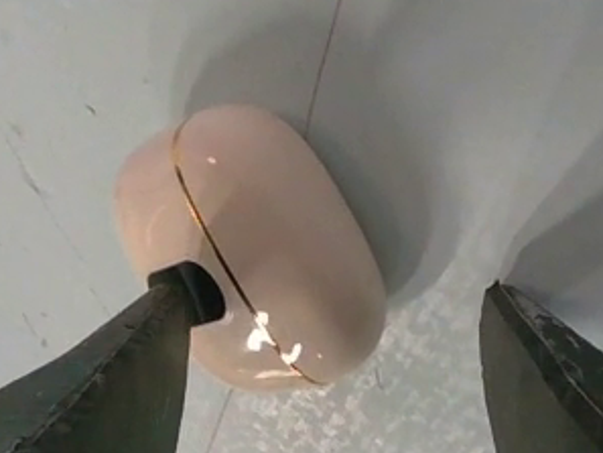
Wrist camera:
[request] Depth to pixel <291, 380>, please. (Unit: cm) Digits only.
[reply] 15.6
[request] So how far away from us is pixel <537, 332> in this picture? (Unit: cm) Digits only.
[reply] 11.7
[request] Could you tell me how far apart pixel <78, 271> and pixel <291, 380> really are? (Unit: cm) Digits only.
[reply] 7.9
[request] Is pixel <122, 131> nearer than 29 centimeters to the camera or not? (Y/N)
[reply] Y.
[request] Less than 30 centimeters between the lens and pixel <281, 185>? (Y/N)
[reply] Y.
